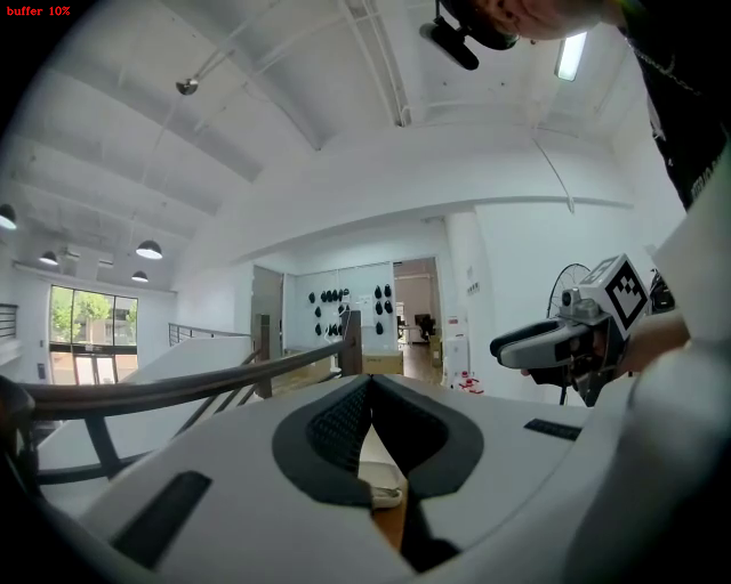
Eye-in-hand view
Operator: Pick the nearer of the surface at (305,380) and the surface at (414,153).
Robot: the surface at (414,153)
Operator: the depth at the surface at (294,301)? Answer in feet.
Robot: 13.1 ft
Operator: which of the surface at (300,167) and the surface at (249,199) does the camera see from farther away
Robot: the surface at (249,199)
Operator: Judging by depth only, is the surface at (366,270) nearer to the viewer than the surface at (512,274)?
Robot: no
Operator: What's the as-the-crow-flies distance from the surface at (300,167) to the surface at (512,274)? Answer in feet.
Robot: 8.9 ft
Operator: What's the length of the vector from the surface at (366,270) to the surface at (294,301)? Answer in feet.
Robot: 6.3 ft
